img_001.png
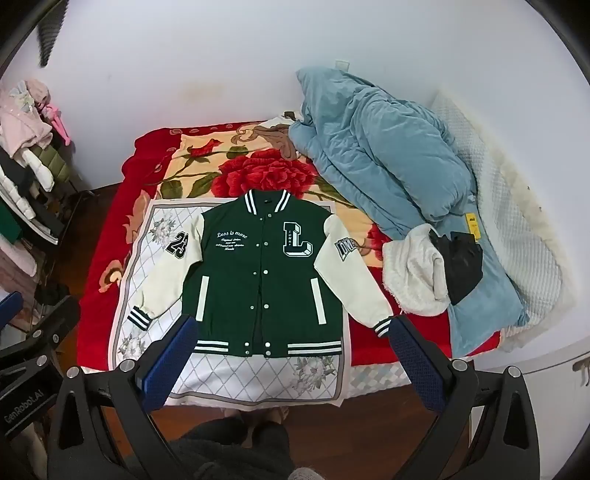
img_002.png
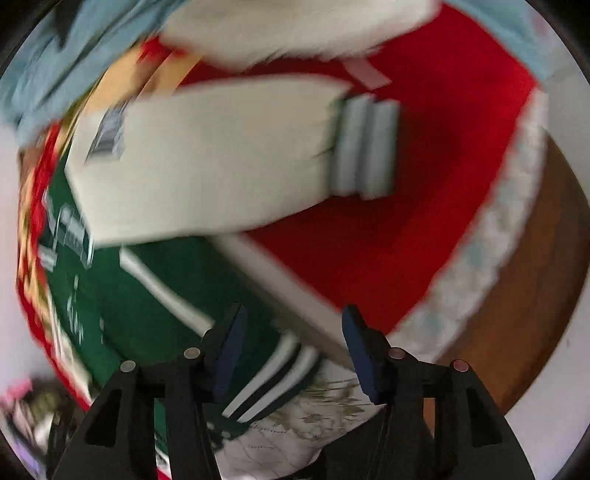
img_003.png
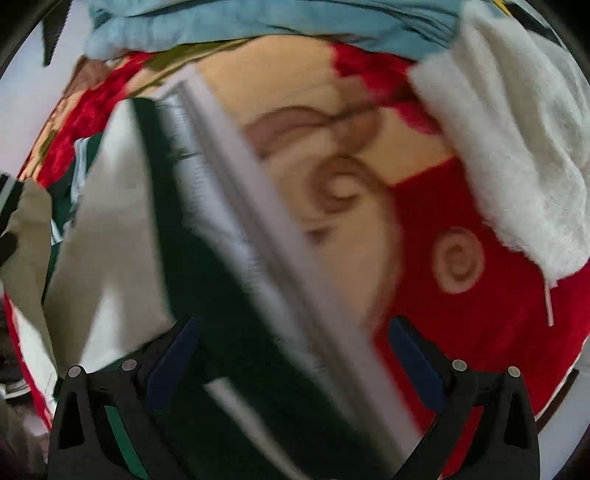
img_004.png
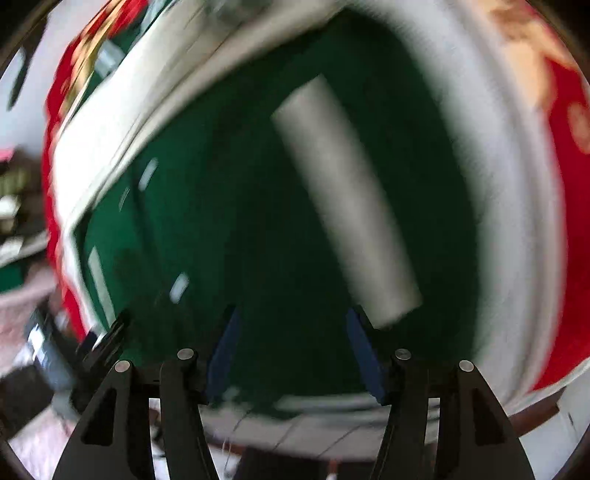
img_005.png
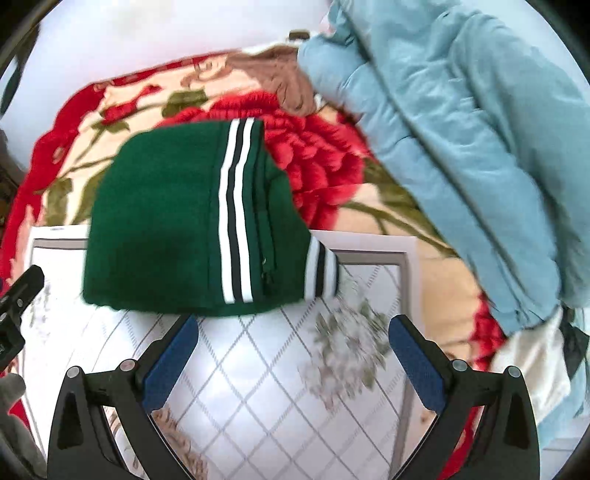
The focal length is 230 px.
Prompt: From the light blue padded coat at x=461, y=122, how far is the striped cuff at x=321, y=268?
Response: The estimated distance from the striped cuff at x=321, y=268 to the light blue padded coat at x=461, y=122 is 12.3 in.

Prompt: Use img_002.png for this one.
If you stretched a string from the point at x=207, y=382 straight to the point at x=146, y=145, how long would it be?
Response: From the point at x=207, y=382 to the point at x=146, y=145 it is 10.4 in.

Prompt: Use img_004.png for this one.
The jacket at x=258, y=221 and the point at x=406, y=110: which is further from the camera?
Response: Out of the jacket at x=258, y=221 and the point at x=406, y=110, the one further from the camera is the jacket at x=258, y=221.

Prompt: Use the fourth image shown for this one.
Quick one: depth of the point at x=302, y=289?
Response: From where the picture was taken, the point at x=302, y=289 is about 5.1 in away.

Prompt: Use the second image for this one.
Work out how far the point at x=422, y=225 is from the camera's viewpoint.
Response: The camera sees the point at x=422, y=225 at a depth of 7.7 in.

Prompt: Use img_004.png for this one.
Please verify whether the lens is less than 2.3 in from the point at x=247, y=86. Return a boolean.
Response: False

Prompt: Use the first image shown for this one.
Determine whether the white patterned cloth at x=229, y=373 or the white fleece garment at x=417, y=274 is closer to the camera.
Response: Between the white patterned cloth at x=229, y=373 and the white fleece garment at x=417, y=274, the one closer to the camera is the white patterned cloth.

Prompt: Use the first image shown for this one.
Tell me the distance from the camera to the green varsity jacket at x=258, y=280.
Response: The z-distance from the camera to the green varsity jacket at x=258, y=280 is 31.7 in.

